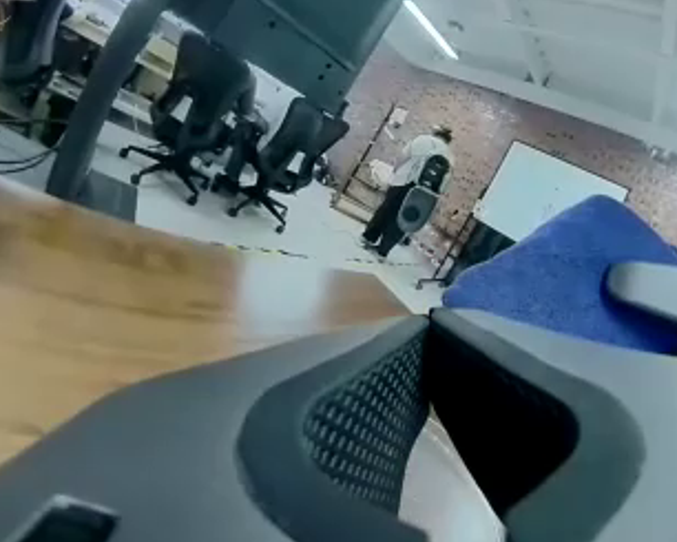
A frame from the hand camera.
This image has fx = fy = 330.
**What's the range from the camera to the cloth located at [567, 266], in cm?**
Roughly 16.7 centimetres.

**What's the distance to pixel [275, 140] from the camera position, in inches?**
About 87.7 inches from the camera.

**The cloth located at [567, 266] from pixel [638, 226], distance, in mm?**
I'd say 62 millimetres.

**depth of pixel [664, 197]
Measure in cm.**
I'd say 224.9 centimetres.

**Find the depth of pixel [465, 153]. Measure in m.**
3.555 metres or so.

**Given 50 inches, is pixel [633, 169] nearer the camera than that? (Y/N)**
N

